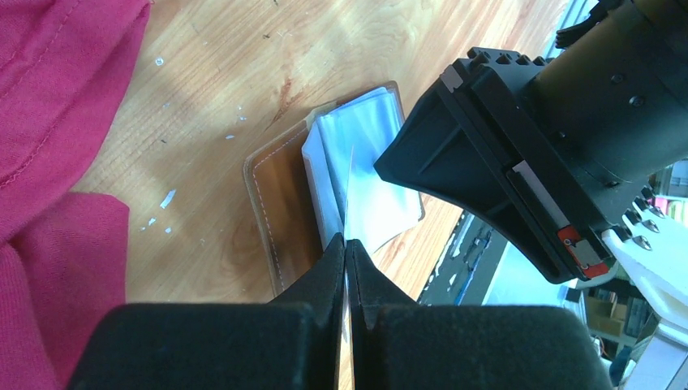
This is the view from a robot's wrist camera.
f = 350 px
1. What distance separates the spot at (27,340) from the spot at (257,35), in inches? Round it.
around 6 in
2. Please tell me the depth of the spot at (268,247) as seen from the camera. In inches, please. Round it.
around 7 in
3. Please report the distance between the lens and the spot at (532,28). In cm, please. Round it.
around 40 cm
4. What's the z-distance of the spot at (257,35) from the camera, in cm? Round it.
around 16 cm
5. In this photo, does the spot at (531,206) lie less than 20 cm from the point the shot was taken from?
yep
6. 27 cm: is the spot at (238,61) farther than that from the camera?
nope
